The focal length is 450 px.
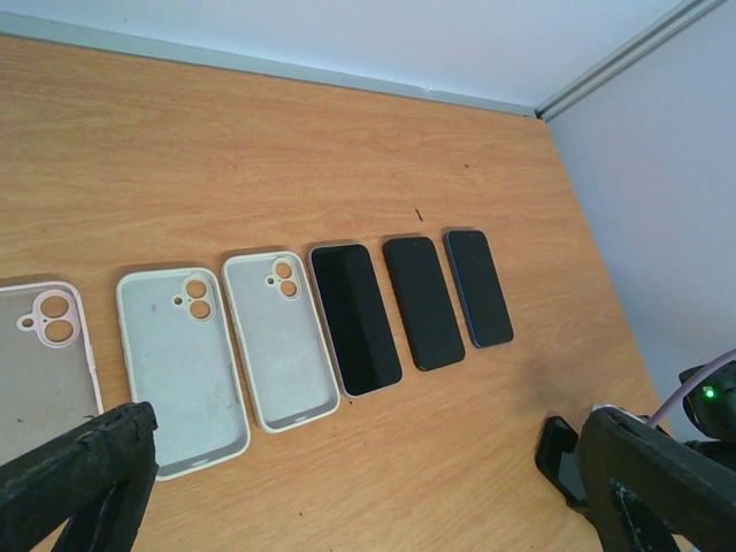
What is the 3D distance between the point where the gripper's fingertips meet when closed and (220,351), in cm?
29.0

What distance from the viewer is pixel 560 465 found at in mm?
521

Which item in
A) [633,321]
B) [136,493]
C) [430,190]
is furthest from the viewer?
[633,321]

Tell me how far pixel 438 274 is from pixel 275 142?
0.754ft

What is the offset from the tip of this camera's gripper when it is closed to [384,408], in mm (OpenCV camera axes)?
(19, 96, 334)

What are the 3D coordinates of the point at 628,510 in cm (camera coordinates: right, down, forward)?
(4.7, 4.3, 8.0)

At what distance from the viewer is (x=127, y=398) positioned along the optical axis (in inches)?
12.45

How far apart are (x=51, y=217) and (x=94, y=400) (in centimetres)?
13.8

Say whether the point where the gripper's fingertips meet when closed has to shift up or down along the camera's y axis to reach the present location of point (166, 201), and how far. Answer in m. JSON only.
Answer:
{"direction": "up", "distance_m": 0.094}

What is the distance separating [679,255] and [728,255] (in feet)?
0.202

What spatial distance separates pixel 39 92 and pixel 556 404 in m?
0.626

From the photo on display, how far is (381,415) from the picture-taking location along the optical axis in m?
0.424

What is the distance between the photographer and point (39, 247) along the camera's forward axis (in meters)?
0.318

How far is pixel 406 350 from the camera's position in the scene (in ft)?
1.530

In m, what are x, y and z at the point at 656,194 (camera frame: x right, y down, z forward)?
(0.469, -0.125, 0.718)

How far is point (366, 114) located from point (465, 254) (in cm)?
21.1

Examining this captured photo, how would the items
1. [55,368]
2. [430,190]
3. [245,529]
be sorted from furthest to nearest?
[430,190] → [245,529] → [55,368]

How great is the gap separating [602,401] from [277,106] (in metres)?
0.573

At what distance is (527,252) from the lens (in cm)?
64.1

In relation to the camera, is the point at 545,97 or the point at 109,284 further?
the point at 545,97

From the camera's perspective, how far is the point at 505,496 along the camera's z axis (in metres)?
0.474

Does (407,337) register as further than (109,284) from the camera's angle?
Yes

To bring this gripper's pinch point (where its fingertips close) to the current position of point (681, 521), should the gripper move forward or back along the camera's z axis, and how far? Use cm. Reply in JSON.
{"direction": "back", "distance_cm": 3.1}

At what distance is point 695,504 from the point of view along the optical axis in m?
0.061

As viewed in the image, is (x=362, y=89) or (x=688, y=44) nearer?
(x=362, y=89)

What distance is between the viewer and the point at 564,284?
0.666 meters

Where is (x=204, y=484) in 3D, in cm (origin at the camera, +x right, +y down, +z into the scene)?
(-11.6, 15.4, 32.5)
